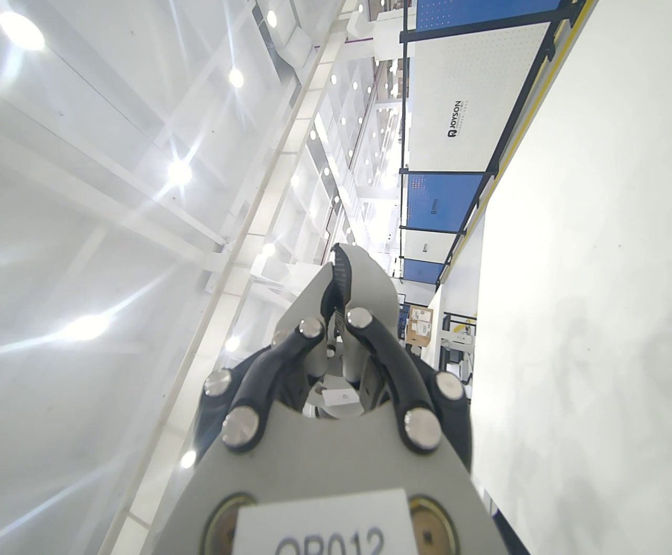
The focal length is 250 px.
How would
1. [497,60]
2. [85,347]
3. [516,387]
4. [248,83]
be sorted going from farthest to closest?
[248,83] > [85,347] > [497,60] > [516,387]

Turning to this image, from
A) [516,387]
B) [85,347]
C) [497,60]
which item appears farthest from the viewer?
[85,347]

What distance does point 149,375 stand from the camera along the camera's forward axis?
18.452 ft

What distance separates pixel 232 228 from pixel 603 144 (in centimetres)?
780.4

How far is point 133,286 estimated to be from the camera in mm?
5157

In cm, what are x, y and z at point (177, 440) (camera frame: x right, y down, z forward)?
(-381.7, 405.6, 548.6)

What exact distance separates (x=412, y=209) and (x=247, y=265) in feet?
15.899

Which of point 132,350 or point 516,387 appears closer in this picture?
point 516,387

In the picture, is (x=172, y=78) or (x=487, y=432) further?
(x=172, y=78)

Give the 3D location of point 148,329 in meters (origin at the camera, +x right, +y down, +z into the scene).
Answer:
(-4.509, 1.461, 5.505)

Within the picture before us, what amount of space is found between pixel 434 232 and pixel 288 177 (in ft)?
17.193

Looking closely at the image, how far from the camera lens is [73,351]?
4.416 meters

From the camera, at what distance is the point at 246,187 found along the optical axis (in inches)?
292.07

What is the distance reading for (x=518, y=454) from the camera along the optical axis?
0.297 metres

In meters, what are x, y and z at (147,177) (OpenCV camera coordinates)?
(-4.344, -2.037, 5.249)

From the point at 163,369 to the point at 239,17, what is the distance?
9.821 meters

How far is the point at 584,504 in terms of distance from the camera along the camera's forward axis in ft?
0.611

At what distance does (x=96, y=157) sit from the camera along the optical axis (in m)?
4.410

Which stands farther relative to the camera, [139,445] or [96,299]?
[139,445]

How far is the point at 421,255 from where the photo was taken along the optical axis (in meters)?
4.504

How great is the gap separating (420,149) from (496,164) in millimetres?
825

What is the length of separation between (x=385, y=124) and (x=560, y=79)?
951.0 cm

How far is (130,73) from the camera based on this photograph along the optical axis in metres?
4.753
